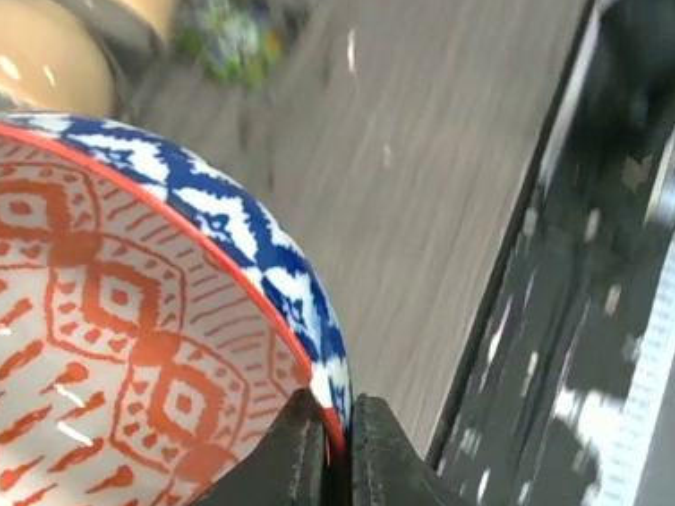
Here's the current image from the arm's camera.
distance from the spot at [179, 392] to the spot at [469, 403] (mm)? 348 mm
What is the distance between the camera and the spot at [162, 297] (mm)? 182 mm
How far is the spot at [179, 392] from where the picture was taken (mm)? 188 mm
